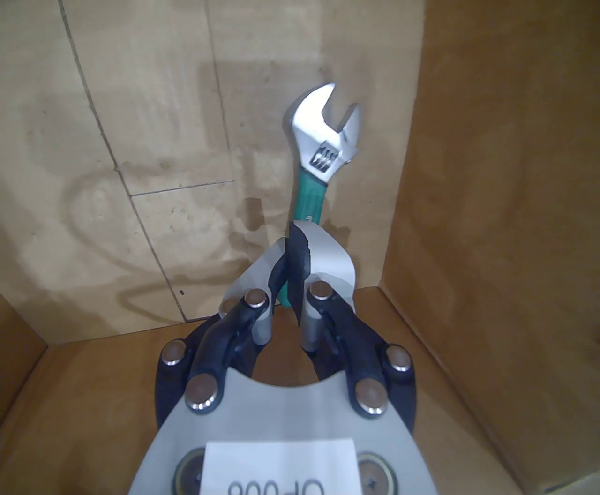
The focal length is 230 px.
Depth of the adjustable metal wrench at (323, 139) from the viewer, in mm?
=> 122mm
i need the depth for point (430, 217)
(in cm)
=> 13.6cm
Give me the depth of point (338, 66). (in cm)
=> 11.6cm
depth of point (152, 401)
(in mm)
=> 137mm
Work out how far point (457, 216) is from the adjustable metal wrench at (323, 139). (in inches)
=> 3.3in
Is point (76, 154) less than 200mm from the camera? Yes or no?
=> yes
